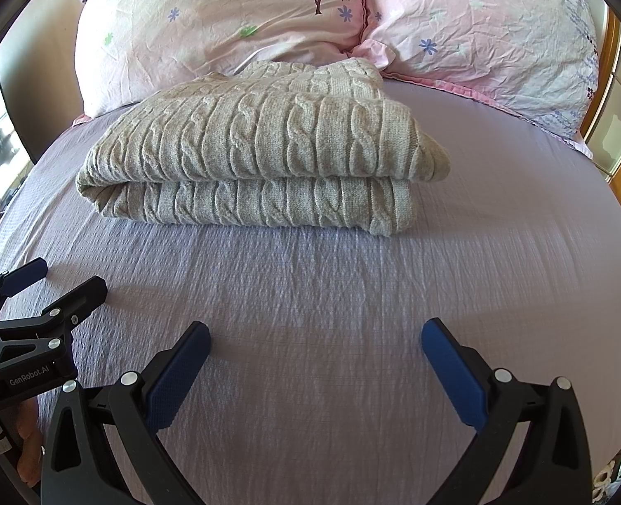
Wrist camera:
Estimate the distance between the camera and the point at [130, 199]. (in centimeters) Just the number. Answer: 14.0
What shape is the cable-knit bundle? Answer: It is roughly rectangular with rounded edges.
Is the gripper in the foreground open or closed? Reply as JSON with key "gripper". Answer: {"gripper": "open"}
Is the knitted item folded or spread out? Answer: Folded
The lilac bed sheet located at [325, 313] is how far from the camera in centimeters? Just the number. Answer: 11.8
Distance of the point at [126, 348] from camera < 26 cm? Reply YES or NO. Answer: YES
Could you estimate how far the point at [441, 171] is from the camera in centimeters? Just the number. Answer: 11.2
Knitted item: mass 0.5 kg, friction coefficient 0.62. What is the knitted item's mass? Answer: 0.5 kg
